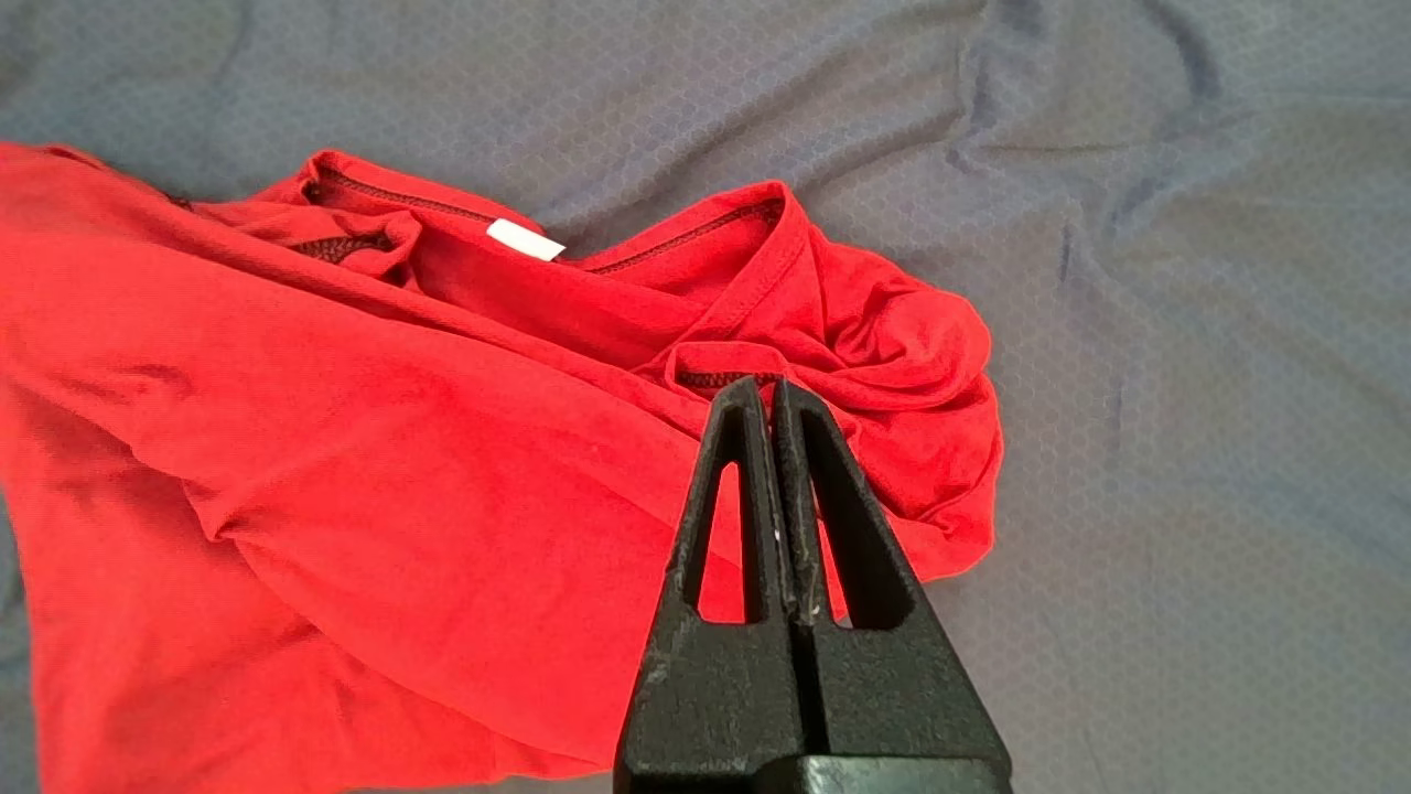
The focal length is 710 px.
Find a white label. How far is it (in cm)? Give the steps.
Location: (525, 238)
Opposite edges: (489, 225), (557, 255)
Size in the image = √((557 - 489)² + (255 - 225)²) = 74 px
Physical size ≈ 3.0 cm
Depth = focal length × physical size / size in the image = 710 × 3.0 / 74 = 28.8 cm
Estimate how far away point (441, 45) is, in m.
0.324
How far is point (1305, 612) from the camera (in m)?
0.315
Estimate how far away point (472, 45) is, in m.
0.325
